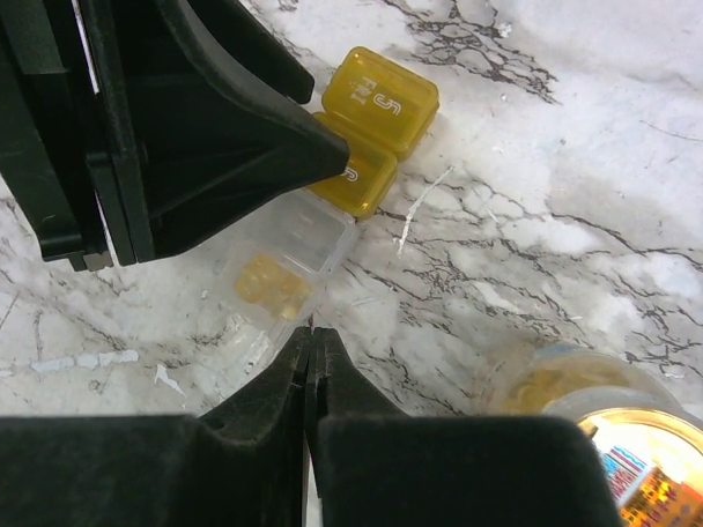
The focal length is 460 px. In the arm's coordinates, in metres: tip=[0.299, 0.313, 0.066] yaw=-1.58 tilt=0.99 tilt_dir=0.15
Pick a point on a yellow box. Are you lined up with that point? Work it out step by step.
Yellow box: at (383, 101)
Going straight down, the gripper lands at: (344, 331)
Error right in the picture ≈ 0.021 m
Error up in the picture ≈ 0.087 m
Picture right, in the arm's axes = (cos(yaw), sin(yaw)) = (cos(-1.58), sin(-1.58)) = (-0.009, -1.000)
Picture up, in the arm's axes = (-sin(yaw), cos(yaw)) = (1.000, -0.009)
Move = error right × picture right + error up × picture up = 0.021 × (-0.009, -1.000) + 0.087 × (1.000, -0.009) = (0.087, -0.022) m
New position = tip + move = (0.299, 0.313) + (0.087, -0.022) = (0.386, 0.291) m
Length of the move = √(0.087² + (-0.022)²) = 0.090 m
Lined up (within 0.02 m)? 0.090 ≥ 0.02, so no
